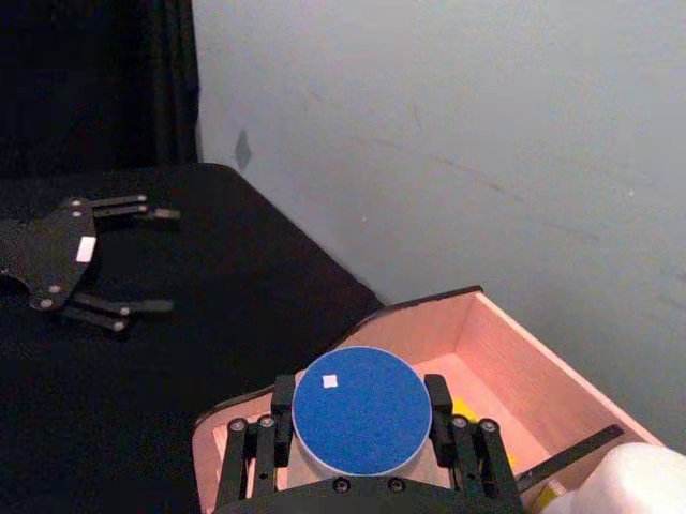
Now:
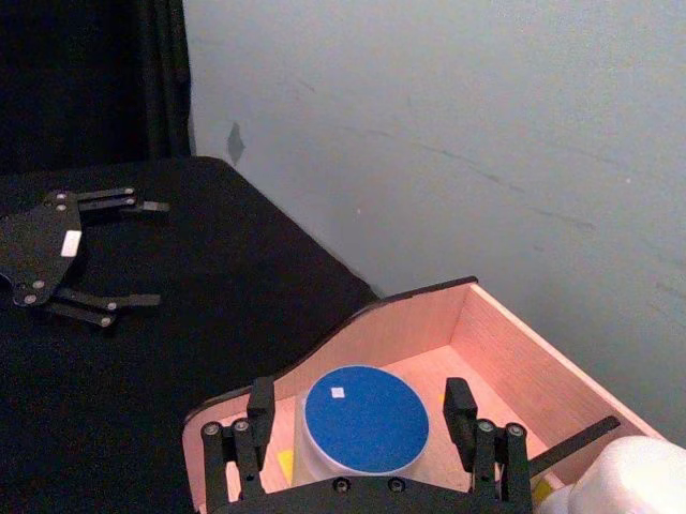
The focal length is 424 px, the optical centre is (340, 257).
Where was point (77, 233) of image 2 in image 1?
[92, 240]
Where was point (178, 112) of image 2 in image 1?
[186, 119]
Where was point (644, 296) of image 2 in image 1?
[647, 306]
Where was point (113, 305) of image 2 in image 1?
[125, 310]
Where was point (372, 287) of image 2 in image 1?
[377, 294]
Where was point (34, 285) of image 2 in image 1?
[50, 289]
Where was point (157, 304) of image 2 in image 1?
[169, 310]
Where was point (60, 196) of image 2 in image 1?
[75, 202]
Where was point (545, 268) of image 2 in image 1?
[548, 277]
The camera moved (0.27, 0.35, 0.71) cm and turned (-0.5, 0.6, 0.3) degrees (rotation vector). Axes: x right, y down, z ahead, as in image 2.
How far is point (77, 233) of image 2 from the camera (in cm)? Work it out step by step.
Match in image 1: (92, 240)
Lens distortion: small
With the camera's turn undone = (92, 240) rotated by (0.5, -0.6, -0.3) degrees = (86, 237)
Parallax in x = 86 − 77 = 9 px, too small to triangulate
Depth ≈ 26.9 cm
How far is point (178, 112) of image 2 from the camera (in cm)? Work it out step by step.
Match in image 1: (186, 119)
Lens distortion: small
With the camera's turn undone = (186, 119) rotated by (0.5, -0.6, -0.3) degrees = (180, 115)
Parallax in y = 115 − 112 = 3 px, too small to triangulate
Depth ≈ 84.5 cm
